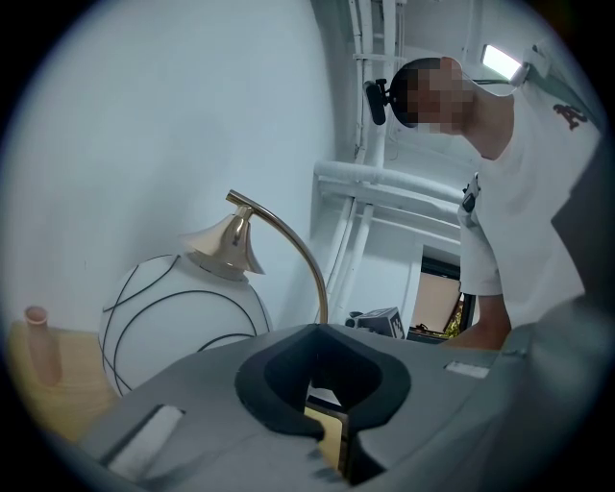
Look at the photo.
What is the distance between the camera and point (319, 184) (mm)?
about 1348 millimeters

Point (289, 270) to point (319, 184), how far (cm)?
about 86.3 centimeters

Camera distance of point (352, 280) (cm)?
about 111.9 centimeters

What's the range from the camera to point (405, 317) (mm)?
about 1086 millimeters

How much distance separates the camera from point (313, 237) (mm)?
about 1520 millimeters

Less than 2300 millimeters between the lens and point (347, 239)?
yes

